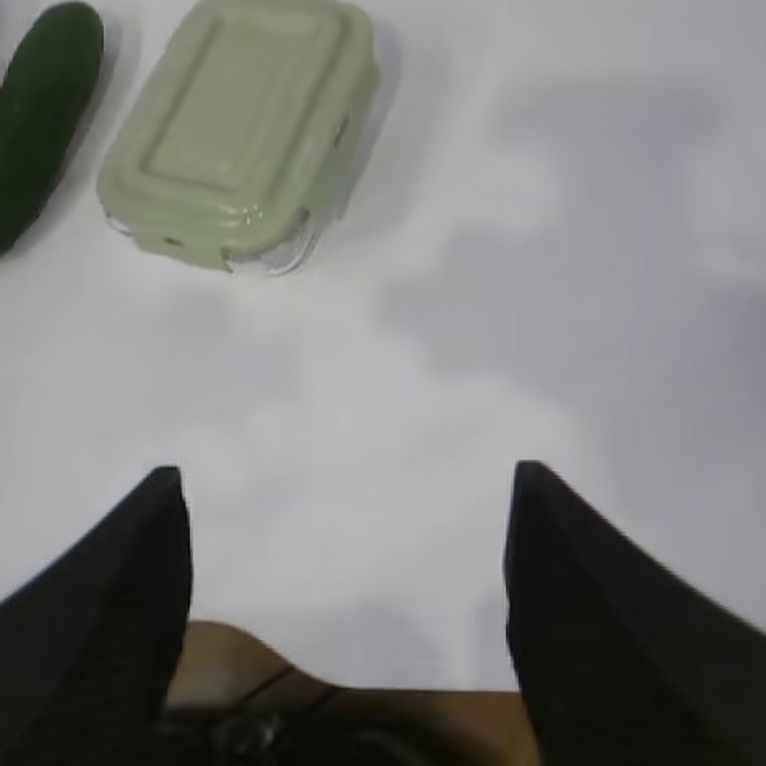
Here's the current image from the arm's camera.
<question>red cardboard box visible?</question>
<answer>Nope</answer>
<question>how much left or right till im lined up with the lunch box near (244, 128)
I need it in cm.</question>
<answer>3.9 to the left</answer>
